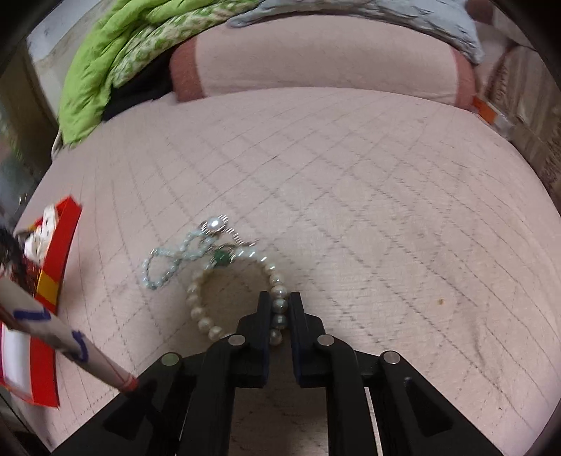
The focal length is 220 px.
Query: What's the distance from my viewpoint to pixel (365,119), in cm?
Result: The depth is 24.4 cm.
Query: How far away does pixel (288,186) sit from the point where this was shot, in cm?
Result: It's about 18.2 cm away.
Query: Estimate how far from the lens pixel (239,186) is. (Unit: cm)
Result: I'd estimate 18.8 cm.
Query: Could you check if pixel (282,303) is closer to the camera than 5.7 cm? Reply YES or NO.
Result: NO
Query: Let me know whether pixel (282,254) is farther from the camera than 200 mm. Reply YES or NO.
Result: NO
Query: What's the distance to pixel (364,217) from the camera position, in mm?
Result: 156 mm, roughly.
